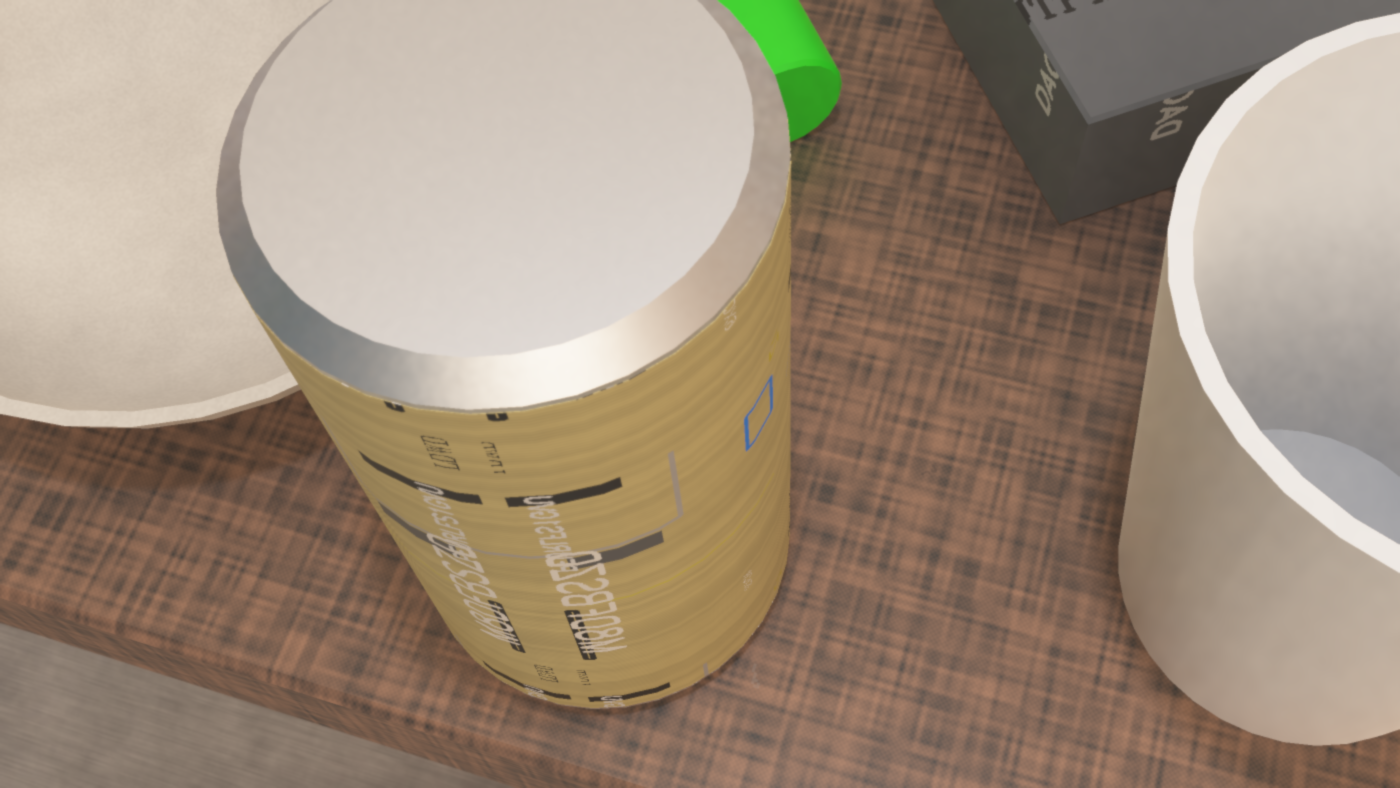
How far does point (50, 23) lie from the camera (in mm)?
323

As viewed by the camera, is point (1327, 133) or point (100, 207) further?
point (100, 207)

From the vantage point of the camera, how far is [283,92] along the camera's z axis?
17.3 cm

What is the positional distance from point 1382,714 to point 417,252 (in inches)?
6.12

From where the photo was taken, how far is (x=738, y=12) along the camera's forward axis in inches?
11.84

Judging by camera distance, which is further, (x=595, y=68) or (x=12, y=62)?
(x=12, y=62)

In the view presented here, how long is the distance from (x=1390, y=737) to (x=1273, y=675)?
0.050 metres

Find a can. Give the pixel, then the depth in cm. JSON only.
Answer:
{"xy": [539, 315], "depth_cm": 15.8}

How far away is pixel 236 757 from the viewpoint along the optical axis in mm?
1096

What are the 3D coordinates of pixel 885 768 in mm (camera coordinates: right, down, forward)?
(31, 63, 256)

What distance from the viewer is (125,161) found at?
12.53 inches

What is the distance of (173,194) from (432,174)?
0.168m

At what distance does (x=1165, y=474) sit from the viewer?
0.207 meters

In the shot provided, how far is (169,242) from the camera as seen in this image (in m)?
0.308

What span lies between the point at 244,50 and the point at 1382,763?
0.873ft

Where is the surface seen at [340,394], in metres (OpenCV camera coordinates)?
(-0.039, 0.000, 0.165)

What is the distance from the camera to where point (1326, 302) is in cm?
24.6

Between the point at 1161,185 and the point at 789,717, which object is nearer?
the point at 789,717
